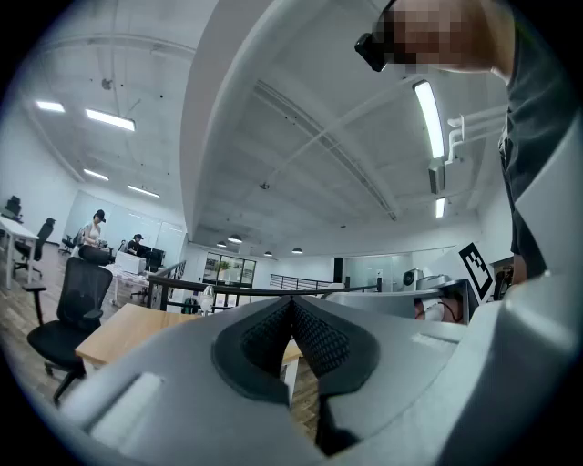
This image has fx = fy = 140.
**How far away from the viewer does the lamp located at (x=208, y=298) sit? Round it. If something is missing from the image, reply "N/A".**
I'd say 0.6 m.

